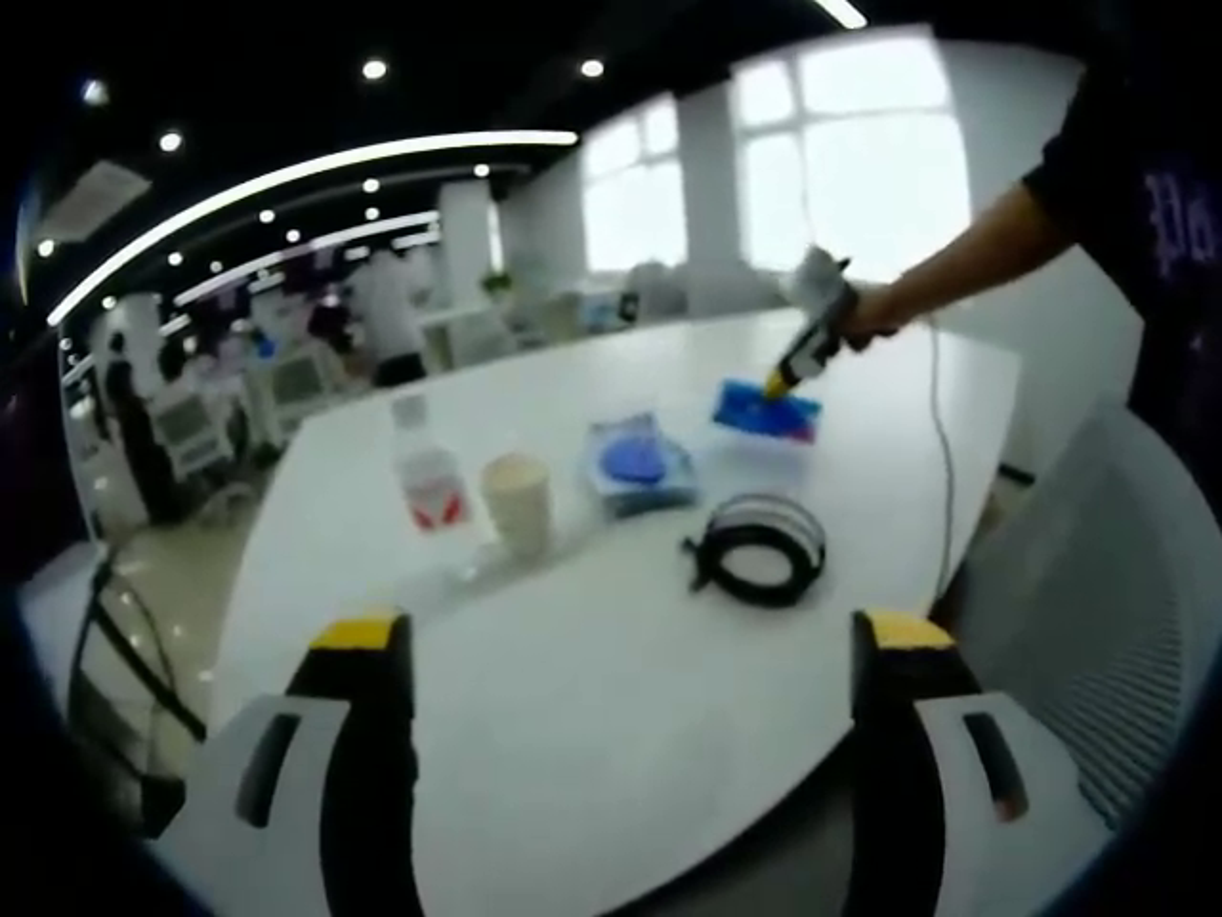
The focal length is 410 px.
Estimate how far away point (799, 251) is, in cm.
240.0
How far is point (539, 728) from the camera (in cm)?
21.0
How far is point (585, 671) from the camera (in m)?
0.25
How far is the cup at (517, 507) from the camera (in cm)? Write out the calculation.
True size ≈ 5.5 cm
Edges: (488, 509), (549, 505)
Size in pixels = sqrt((549 - 488)^2 + (509 - 505)^2) = 61 px
Depth = focal length * true size / size in pixels = 410 * 5.5 / 61 = 37.0 cm
